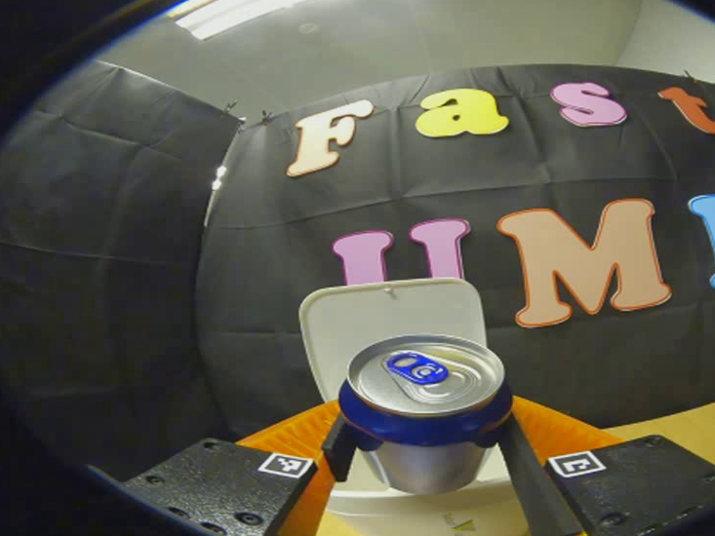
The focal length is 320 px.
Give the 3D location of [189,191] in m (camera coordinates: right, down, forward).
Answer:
(-0.517, -0.251, 0.798)

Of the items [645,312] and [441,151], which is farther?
[441,151]

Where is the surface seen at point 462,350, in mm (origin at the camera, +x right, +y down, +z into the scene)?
(44, 40, 121)

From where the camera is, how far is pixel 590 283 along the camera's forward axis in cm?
45.4

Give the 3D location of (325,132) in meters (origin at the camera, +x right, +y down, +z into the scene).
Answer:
(-0.112, -0.437, 0.804)

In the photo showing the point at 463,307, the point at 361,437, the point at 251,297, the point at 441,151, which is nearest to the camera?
the point at 361,437

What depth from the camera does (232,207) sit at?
847 millimetres

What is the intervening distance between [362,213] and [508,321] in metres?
0.410

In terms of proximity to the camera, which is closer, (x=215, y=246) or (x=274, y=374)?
(x=274, y=374)

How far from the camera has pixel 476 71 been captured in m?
0.655

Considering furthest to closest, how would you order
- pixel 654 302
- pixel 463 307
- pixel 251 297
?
1. pixel 251 297
2. pixel 654 302
3. pixel 463 307

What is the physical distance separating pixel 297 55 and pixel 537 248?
1689 millimetres

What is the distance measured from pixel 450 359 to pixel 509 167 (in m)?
0.600

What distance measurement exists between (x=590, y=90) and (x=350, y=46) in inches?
48.53

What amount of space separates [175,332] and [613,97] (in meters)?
1.355

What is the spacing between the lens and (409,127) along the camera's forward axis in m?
0.689

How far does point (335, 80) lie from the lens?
4.138ft

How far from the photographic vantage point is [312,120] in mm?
841

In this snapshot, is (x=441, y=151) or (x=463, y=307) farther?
(x=441, y=151)

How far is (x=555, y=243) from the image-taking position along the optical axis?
0.494 meters

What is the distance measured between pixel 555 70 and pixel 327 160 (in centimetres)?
71.0

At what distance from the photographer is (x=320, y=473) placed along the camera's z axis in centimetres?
8.0

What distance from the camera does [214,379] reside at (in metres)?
0.772
